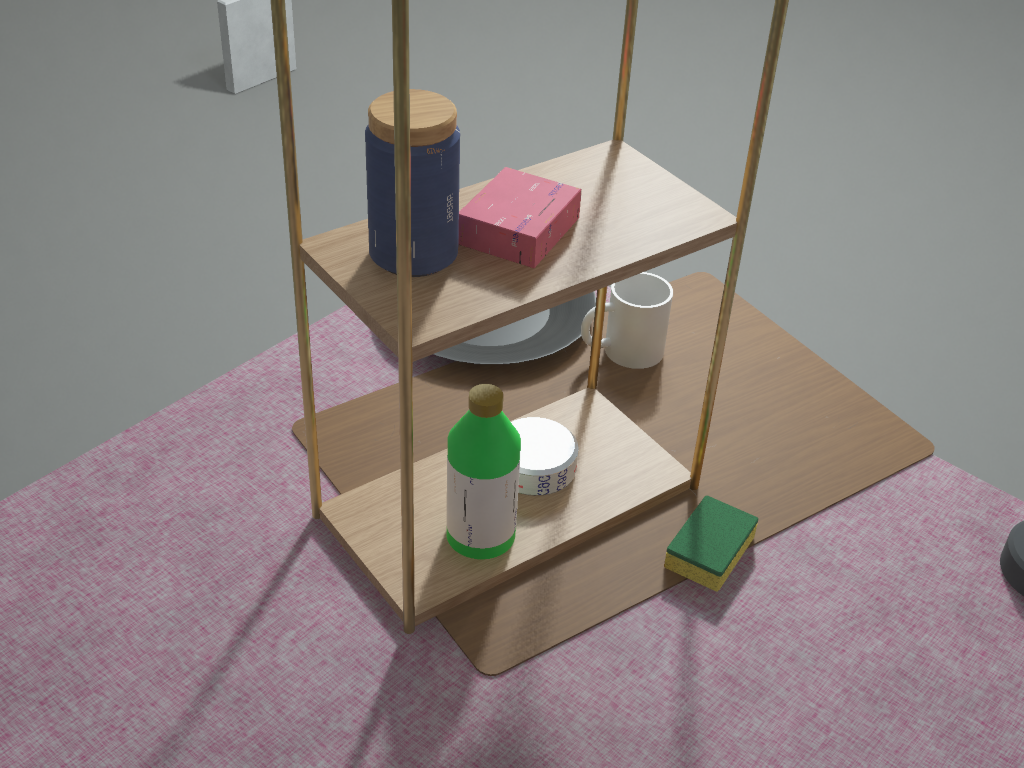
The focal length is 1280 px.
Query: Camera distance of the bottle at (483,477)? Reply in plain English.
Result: I'd say 112.3 centimeters.
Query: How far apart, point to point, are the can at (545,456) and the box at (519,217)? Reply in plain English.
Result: roughly 30.1 centimeters
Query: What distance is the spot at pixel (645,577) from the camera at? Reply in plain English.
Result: Somewhere near 119.9 centimeters.
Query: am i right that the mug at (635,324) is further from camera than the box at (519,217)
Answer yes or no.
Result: Yes.
